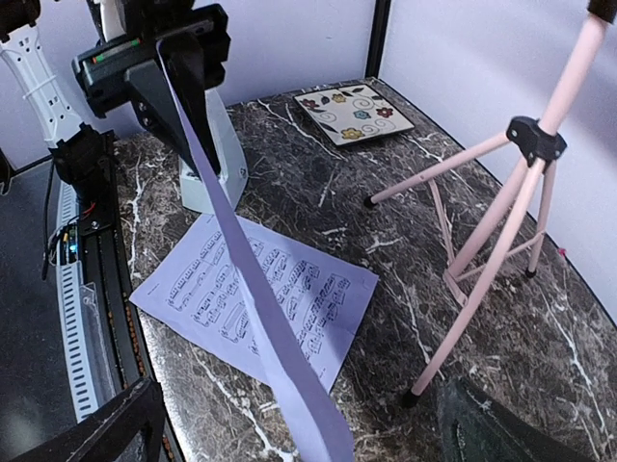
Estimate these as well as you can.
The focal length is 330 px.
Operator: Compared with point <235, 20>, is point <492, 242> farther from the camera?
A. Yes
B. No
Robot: B. No
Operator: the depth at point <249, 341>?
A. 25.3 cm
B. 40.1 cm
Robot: B. 40.1 cm
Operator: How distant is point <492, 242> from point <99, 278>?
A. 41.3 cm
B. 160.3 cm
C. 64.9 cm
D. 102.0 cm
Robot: C. 64.9 cm
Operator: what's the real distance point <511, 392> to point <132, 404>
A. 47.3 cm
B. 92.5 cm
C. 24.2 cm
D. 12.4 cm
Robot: A. 47.3 cm
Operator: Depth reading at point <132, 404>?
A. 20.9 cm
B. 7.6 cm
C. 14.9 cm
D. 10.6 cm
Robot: B. 7.6 cm
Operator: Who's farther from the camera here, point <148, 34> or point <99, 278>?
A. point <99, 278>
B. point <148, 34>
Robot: A. point <99, 278>
